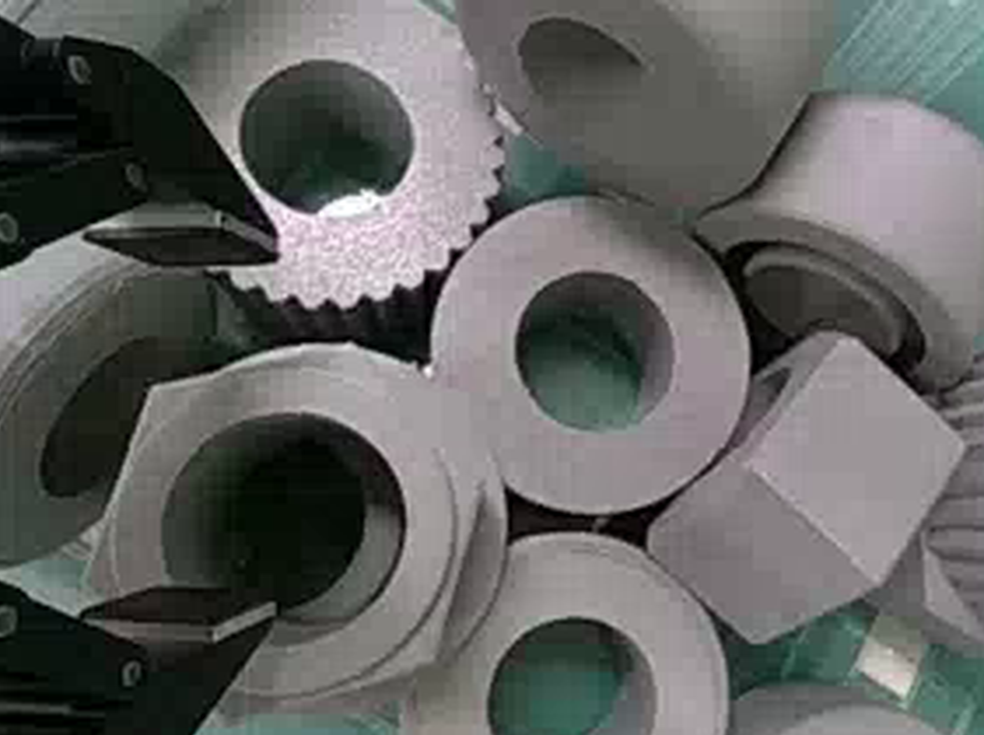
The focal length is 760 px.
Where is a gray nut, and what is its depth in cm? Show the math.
Location: (782, 533)
Edges: (723, 617), (892, 376)
Span in the image = sqrt((892 - 723)**2 + (617 - 376)**2) = 294 px
True span ~ 8.6 cm
Distance = focal length * true span / span in the image = 760 * 8.6 / 294 = 22.2 cm
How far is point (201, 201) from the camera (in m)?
0.13
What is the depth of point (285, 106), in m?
0.24
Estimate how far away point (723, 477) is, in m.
0.21
